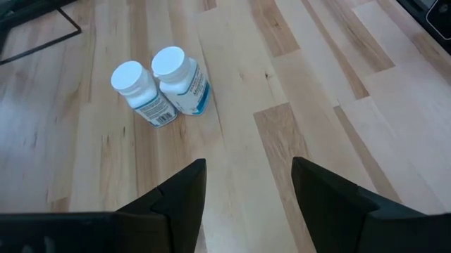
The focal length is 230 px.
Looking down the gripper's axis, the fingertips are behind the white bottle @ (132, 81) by 150 mm.
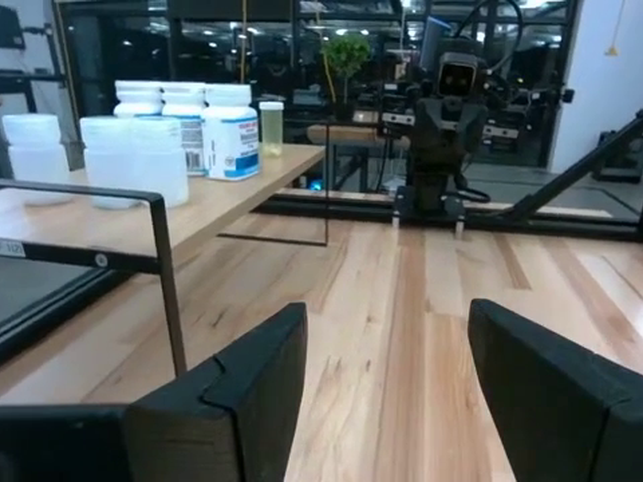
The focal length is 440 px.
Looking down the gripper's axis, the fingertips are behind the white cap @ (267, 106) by 409 mm.
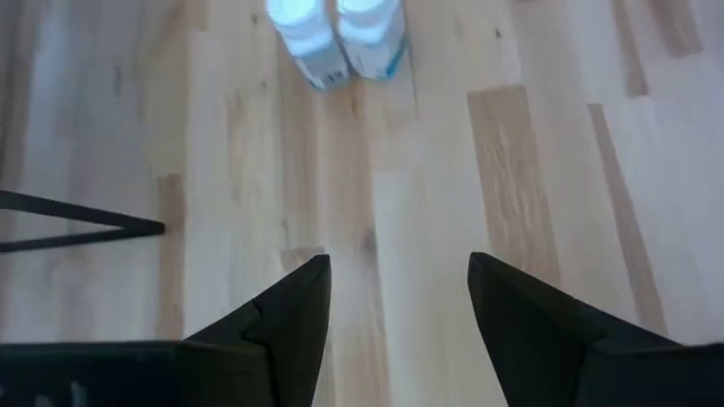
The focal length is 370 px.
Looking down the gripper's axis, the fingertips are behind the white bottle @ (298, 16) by 186 mm.
